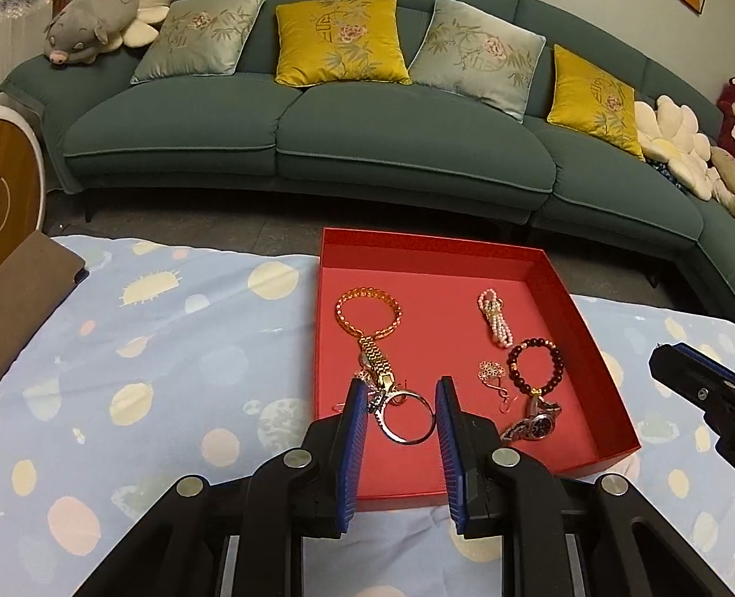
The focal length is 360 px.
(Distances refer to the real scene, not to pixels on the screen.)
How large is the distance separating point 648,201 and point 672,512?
97.7cm

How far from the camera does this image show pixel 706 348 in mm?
358

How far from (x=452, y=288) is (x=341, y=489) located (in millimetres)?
316

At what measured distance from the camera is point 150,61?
2.832ft

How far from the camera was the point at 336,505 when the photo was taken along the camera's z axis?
7.0cm

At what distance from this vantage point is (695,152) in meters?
1.040

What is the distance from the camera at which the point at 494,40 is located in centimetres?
91.4

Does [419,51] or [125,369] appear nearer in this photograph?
[125,369]

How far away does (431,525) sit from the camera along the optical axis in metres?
0.204

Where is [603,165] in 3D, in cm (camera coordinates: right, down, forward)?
(67.7, -39.6, 83.5)

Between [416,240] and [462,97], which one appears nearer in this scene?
[416,240]

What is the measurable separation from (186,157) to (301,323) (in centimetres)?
69.5

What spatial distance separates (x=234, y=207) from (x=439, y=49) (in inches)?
33.47

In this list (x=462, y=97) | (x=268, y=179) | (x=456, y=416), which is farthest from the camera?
(x=462, y=97)

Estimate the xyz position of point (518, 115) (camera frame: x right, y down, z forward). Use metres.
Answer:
(0.489, -0.618, 1.013)

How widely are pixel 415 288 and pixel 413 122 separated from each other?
0.610m

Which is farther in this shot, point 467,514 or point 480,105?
point 480,105

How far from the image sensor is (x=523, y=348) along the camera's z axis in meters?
0.321

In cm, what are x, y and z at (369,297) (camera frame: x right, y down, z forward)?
(0.2, -0.1, 34.4)

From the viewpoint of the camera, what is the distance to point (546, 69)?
1.029 m

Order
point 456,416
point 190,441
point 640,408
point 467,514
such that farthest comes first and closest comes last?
1. point 640,408
2. point 190,441
3. point 456,416
4. point 467,514

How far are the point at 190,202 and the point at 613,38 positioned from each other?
1.855m

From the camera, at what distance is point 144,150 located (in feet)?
2.398
